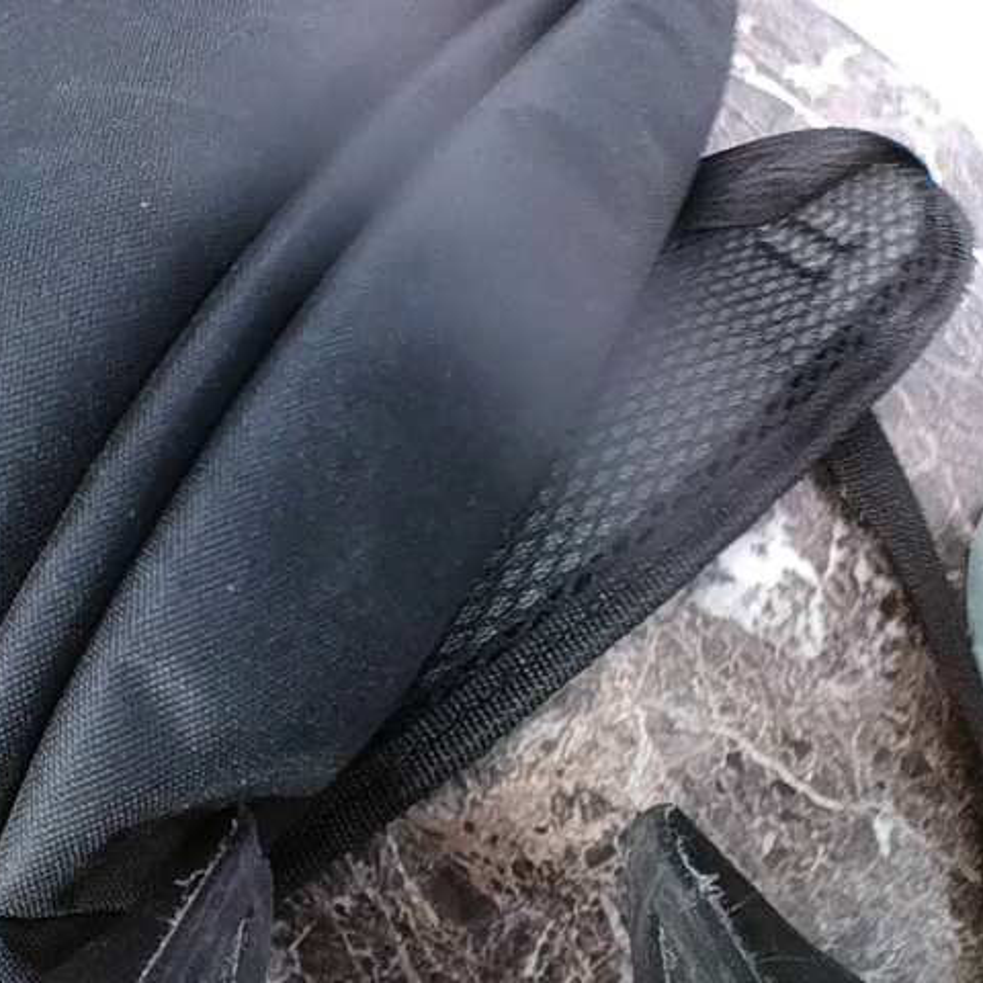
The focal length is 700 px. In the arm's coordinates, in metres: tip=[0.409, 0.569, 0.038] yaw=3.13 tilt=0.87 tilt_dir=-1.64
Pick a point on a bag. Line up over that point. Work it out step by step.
Bag: pixel (295, 367)
Going straight down, the gripper lands at: (442, 839)
Offset right in the image ≈ -0.024 m
Offset up in the image ≈ 0.064 m
Image right, in the arm's axes = (cos(yaw), sin(yaw)) = (cos(3.13), sin(3.13)) = (-1.000, 0.012)
Image up, in the arm's axes = (-sin(yaw), cos(yaw)) = (-0.012, -1.000)
Move = offset right * image right + offset up * image up = -0.024 * (-1.000, 0.012) + 0.064 * (-0.012, -1.000) = (0.023, -0.064) m
Goal = tip + move = (0.409, 0.569) + (0.023, -0.064) = (0.432, 0.505) m
Distance to move = sqrt(0.023^2 + (-0.064)^2) = 0.068 m
Lined up already (within 0.02 m)? 0.068 >= 0.02, so no
